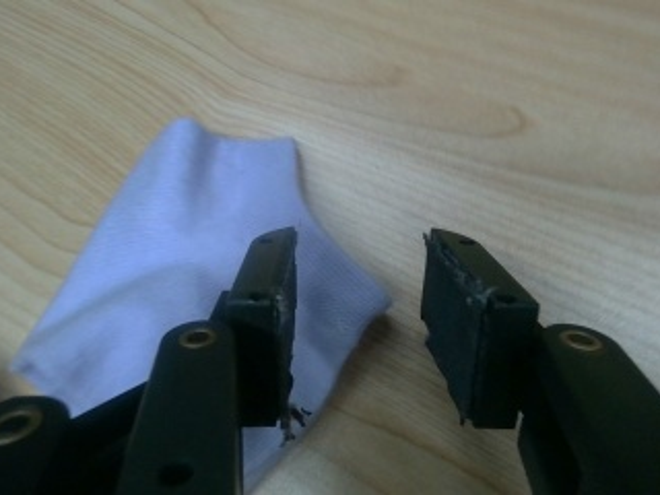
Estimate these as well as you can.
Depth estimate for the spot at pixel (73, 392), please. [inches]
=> 3.8
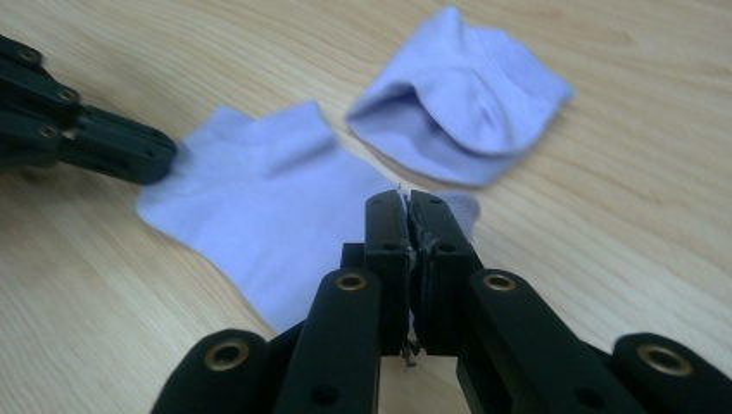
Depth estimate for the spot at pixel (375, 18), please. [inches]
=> 9.4
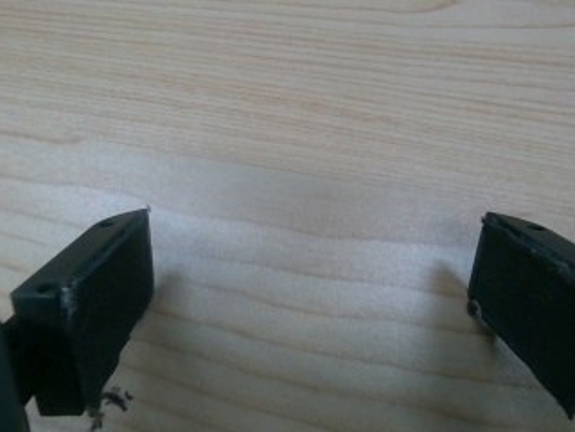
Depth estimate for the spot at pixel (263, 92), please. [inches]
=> 5.2
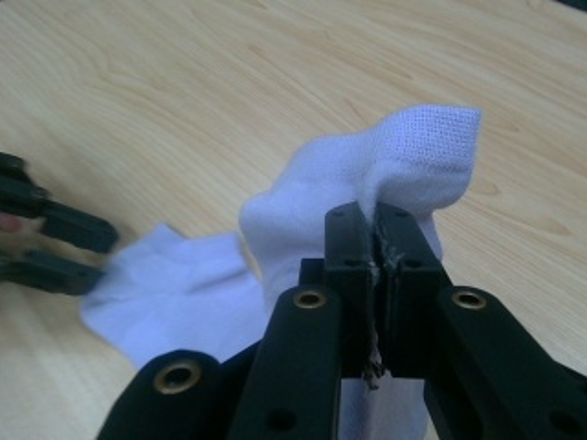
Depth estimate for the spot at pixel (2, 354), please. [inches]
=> 9.3
